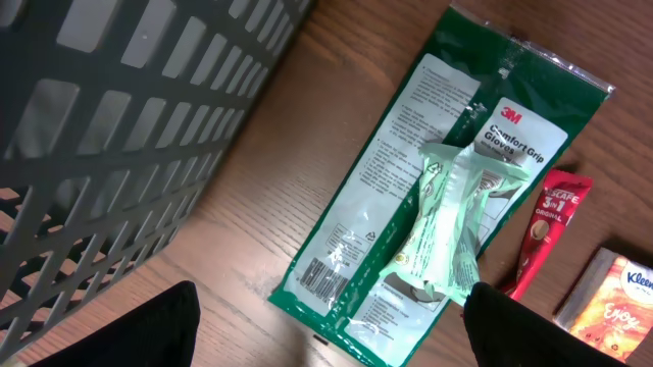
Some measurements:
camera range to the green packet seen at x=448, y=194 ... 234 mm
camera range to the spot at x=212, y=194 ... 316 mm
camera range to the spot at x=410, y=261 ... 253 mm
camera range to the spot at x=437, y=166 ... 242 mm
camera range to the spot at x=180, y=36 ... 125 mm
